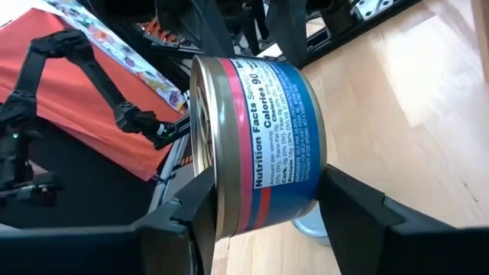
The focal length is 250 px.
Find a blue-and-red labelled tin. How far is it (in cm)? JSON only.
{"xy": [257, 124], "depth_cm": 8.7}
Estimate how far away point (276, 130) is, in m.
0.088
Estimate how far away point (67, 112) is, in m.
1.947
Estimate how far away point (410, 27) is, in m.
0.405
